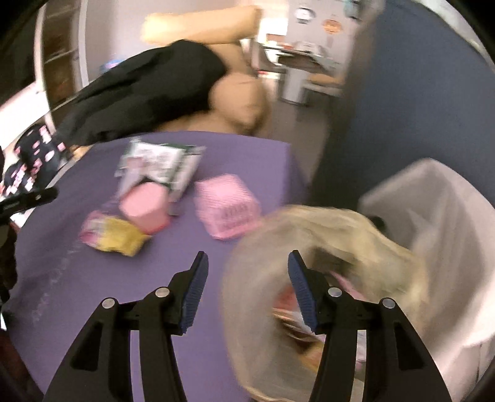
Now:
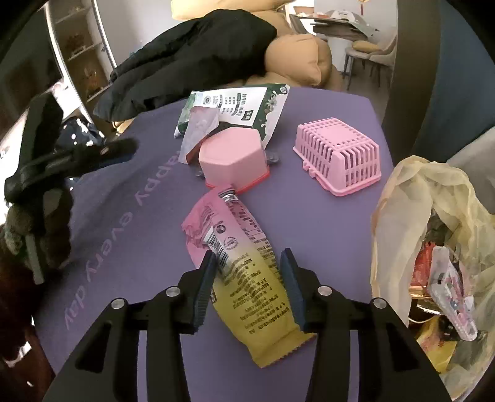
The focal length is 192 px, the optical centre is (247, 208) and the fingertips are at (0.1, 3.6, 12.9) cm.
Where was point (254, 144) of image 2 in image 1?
[157, 201]
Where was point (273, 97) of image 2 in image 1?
[185, 159]
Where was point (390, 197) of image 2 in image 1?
[253, 243]
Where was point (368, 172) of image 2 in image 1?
[244, 221]
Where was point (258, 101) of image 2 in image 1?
[173, 161]
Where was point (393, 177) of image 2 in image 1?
[260, 227]
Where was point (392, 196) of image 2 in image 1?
[258, 241]
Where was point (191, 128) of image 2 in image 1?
[126, 175]
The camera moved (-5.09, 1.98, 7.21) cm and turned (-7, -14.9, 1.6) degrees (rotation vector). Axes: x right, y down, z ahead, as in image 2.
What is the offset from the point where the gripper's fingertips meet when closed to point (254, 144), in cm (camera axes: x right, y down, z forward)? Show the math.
Match in image 1: (157, 201)
Lens distortion: too large to triangulate
Estimated depth ≈ 15.8 cm
Right of the camera ≈ 0.5 cm
Down from the camera ≈ -5.5 cm
From the fingertips = (right, down, depth) − fingertips = (0.5, -5.5, 15.8) − (0.1, 3.6, 12.9) = (0.4, -9.1, 2.9) cm
Between the fingers? no
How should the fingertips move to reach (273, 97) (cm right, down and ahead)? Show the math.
Match in image 1: (185, 159)
Lens distortion: too large to triangulate
Estimated depth ≈ 18.1 cm
Right of the camera ≈ 2.7 cm
Down from the camera ≈ -11.9 cm
From the fingertips = (right, down, depth) − fingertips = (2.7, -11.9, 18.1) − (0.1, 3.6, 12.9) = (2.6, -15.5, 5.2) cm
Between the fingers? no
